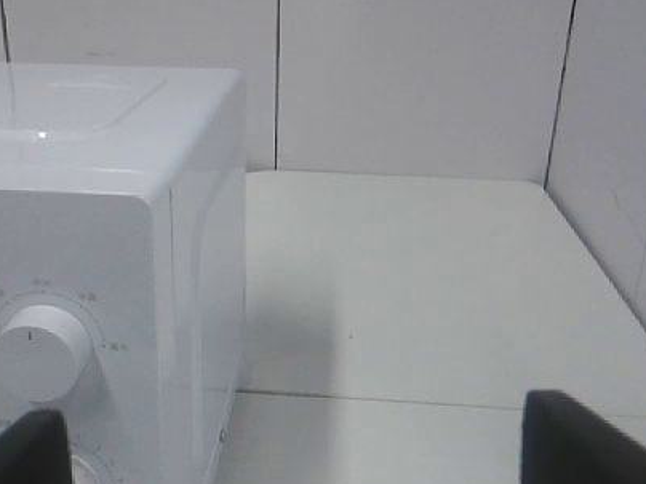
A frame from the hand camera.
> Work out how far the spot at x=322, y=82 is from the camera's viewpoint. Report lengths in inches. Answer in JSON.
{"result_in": 33.5}
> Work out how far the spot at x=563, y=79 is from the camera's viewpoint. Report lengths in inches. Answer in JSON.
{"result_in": 33.5}
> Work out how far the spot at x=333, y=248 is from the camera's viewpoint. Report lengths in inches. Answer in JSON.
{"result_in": 28.2}
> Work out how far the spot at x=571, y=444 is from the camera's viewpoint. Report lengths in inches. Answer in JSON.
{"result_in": 4.1}
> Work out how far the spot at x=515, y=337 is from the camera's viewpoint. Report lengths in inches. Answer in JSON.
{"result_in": 23.2}
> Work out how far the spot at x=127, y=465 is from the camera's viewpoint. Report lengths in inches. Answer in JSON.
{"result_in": 12.2}
